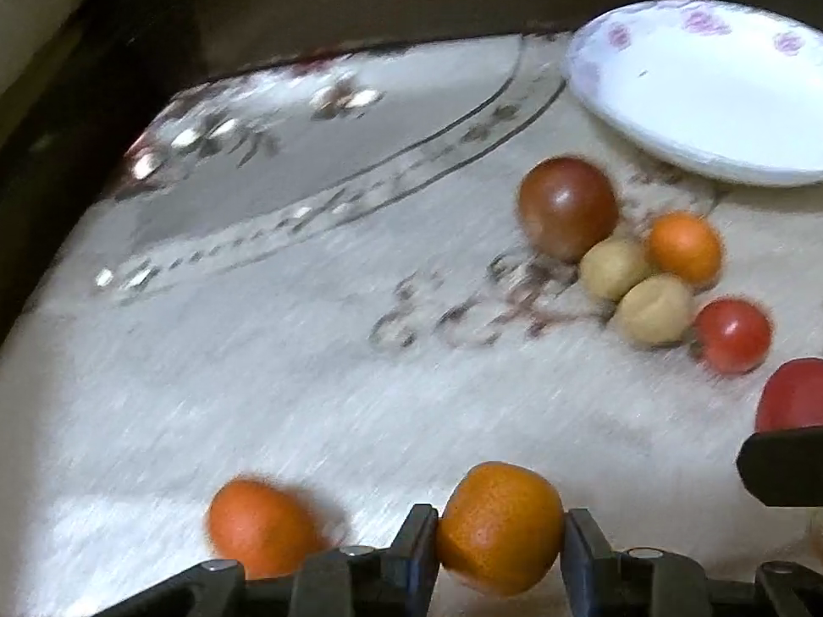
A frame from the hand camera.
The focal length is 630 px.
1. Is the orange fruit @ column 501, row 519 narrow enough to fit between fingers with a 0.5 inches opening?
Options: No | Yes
No
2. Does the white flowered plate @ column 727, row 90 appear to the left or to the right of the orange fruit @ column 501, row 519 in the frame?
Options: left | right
right
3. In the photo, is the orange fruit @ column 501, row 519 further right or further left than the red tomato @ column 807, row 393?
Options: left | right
left
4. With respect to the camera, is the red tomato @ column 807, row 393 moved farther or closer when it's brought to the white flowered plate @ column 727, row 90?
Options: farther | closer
farther
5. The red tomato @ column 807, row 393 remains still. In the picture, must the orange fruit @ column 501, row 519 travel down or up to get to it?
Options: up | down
up
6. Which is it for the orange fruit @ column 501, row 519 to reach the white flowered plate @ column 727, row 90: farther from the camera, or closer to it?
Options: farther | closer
farther
